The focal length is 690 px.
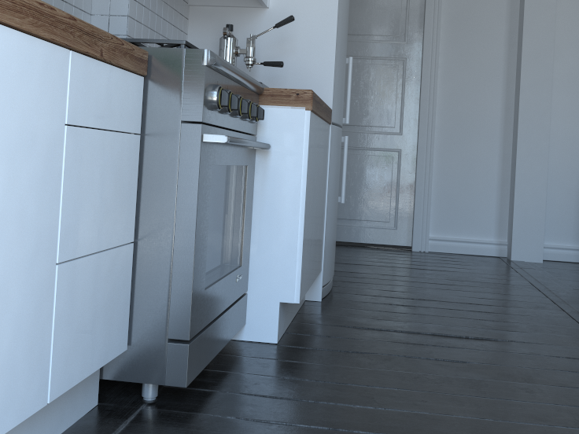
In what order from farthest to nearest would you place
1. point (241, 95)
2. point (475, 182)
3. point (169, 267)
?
point (475, 182) > point (241, 95) > point (169, 267)

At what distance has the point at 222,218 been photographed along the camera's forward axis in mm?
1995

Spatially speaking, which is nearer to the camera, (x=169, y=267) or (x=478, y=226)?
(x=169, y=267)

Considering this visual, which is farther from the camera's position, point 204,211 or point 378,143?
point 378,143

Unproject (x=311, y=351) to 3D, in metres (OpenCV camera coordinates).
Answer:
(0.08, 0.45, 2.37)

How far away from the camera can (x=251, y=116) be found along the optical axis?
2.16 metres

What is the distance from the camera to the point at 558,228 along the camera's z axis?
5182 mm

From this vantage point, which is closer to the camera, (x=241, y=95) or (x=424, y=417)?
(x=424, y=417)

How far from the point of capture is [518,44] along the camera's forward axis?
5.08 metres

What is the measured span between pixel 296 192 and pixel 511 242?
10.3 ft

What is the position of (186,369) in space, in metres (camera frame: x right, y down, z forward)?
(-0.25, 0.37, 1.74)

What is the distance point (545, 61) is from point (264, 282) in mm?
3443

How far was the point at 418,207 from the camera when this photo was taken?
5296 millimetres

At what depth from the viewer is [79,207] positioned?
141 cm

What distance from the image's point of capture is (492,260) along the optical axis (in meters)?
5.03

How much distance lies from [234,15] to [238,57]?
20cm

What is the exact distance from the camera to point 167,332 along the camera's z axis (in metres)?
1.74

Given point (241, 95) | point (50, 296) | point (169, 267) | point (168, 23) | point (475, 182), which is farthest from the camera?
point (475, 182)

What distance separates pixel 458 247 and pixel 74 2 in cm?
368

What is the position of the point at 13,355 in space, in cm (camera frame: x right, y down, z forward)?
(-47, 23, 121)

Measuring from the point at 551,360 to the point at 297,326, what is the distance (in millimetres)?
912

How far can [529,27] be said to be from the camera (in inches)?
194

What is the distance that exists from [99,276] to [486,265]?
12.0ft
